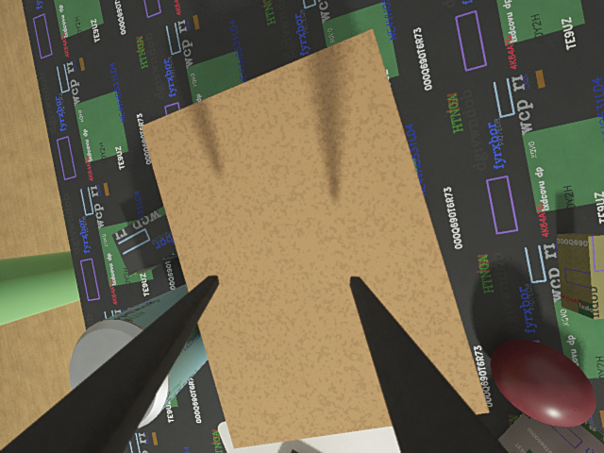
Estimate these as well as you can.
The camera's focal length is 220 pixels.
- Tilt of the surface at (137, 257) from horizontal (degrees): 0
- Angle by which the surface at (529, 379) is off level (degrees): 50
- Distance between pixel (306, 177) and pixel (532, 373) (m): 0.221
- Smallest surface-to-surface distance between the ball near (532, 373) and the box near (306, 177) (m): 0.037
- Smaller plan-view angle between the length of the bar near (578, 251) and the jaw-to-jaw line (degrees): 85
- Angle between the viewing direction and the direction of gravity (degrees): 9
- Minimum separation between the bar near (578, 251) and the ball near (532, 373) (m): 0.037
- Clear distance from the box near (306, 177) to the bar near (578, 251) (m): 0.114
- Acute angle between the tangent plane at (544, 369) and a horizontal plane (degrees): 51
